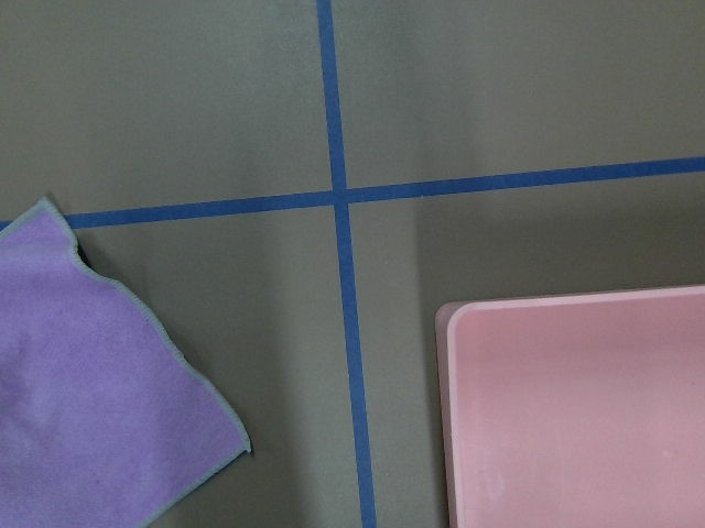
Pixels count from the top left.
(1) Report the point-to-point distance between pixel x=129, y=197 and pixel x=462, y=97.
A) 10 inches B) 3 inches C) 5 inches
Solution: A)
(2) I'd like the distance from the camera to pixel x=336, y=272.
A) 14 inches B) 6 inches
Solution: A)
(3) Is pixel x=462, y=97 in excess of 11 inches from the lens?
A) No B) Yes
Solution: B)
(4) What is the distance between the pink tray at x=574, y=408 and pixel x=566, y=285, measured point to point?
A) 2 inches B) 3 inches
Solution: B)
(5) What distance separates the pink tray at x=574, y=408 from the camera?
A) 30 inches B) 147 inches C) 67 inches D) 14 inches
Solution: D)
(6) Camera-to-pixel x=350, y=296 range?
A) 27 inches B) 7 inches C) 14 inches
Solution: C)
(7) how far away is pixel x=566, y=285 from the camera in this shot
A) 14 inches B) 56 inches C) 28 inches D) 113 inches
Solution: A)
